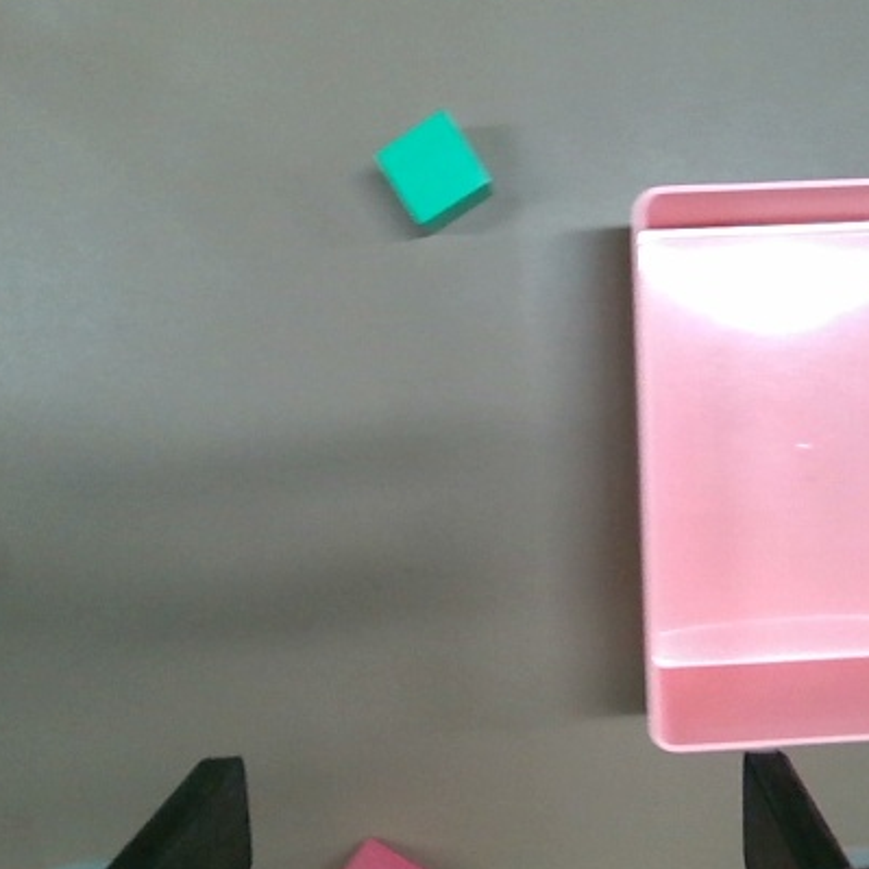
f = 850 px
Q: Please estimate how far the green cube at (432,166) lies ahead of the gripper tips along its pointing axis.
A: Approx. 13.8 in.
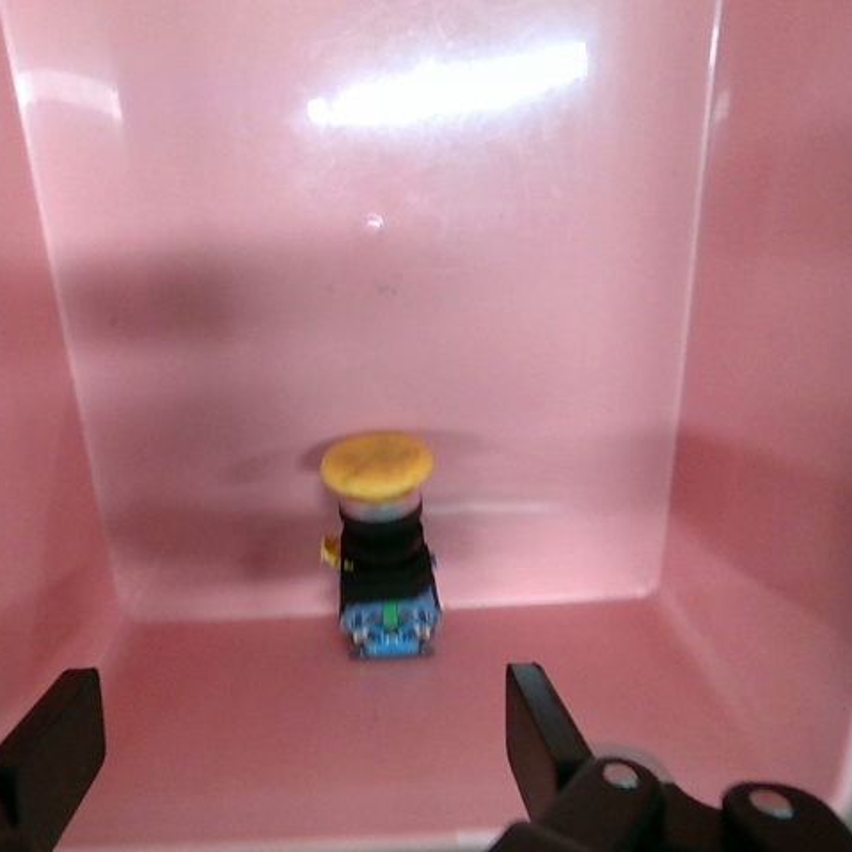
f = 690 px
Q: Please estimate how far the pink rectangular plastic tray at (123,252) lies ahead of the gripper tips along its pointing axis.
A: Approx. 3.1 in.
